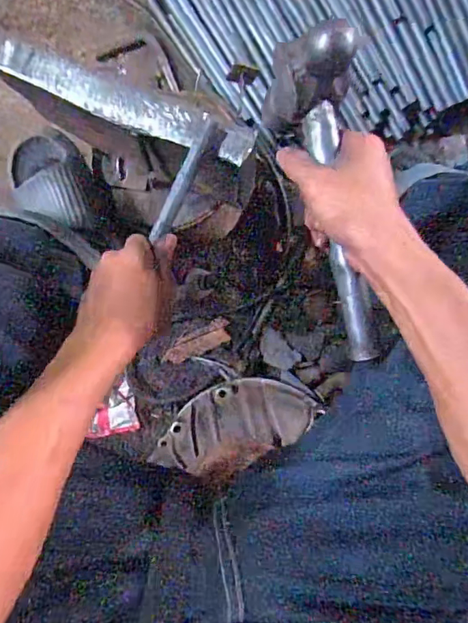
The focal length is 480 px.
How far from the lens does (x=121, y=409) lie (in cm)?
82.1

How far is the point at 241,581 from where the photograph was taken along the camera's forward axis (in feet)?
1.033

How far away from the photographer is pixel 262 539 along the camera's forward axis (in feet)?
1.118

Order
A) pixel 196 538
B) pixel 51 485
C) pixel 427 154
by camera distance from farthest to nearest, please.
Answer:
pixel 427 154 > pixel 196 538 > pixel 51 485

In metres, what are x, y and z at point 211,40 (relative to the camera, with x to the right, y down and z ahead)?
(-0.038, -0.460, 0.815)

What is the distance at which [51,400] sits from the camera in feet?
1.025

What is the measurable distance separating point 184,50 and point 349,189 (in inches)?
23.85

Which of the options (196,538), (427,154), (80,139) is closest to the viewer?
(196,538)

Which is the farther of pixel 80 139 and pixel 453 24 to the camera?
pixel 453 24

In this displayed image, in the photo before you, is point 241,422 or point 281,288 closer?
point 241,422

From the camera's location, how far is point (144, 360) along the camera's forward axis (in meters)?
0.830

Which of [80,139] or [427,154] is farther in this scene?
[427,154]

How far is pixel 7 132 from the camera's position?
0.813 metres

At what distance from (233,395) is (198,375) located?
3.26 inches

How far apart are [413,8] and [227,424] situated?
708mm

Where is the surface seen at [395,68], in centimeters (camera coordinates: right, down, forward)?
(25.5, -38.5, 76.0)

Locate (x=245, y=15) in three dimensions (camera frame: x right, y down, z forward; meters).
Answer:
(0.020, -0.501, 0.812)

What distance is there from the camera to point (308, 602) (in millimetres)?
304

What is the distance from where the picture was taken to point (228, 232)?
823 mm

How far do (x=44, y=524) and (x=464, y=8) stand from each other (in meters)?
0.872

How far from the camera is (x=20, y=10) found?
0.805m

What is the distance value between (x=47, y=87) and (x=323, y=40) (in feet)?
0.992

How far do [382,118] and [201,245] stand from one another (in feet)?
1.202
